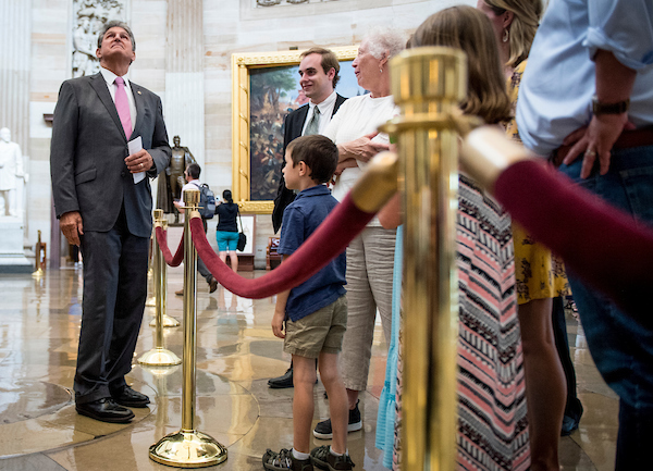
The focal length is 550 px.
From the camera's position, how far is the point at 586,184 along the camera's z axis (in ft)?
4.30

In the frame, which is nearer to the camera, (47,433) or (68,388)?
(47,433)

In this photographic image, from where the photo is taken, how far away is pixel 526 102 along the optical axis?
1.50 metres

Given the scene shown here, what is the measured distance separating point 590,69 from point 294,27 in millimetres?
14014

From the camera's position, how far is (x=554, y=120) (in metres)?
1.38

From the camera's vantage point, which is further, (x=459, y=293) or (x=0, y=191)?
(x=0, y=191)

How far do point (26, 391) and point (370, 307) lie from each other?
2.15 meters

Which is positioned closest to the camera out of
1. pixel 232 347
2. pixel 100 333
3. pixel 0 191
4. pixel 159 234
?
pixel 100 333

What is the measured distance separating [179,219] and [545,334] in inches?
477

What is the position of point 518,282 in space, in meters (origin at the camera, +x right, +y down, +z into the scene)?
(0.65, 0.16, 1.86)

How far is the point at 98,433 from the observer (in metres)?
2.60

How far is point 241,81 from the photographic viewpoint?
14.2m

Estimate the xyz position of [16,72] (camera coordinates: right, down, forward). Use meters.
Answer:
(-8.18, -4.31, 14.42)

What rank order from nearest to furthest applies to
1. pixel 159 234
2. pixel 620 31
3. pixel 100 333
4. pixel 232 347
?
1. pixel 620 31
2. pixel 100 333
3. pixel 159 234
4. pixel 232 347

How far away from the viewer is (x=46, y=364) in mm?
3875

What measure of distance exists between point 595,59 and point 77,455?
2413 mm

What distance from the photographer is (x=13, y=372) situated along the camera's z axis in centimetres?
362

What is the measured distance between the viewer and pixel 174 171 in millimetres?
11969

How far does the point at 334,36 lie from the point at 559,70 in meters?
13.5

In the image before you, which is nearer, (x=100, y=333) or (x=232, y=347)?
(x=100, y=333)

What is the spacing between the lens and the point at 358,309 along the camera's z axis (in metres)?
2.56

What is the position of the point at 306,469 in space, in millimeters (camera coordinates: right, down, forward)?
(-78, 902, 2105)

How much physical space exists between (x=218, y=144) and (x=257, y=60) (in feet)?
7.91
